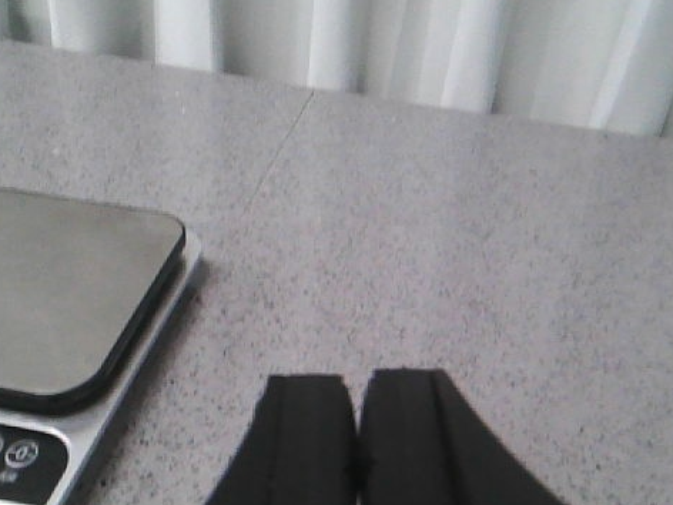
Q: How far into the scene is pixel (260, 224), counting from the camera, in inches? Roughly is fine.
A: ~19 in
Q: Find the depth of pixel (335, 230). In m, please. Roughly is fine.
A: ~0.47 m
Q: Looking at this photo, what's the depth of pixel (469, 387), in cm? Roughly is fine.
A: ~36 cm
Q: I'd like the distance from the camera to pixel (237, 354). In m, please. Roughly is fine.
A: ~0.37 m
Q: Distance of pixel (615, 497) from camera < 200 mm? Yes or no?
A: no
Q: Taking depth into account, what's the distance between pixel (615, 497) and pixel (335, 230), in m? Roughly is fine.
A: ~0.23 m
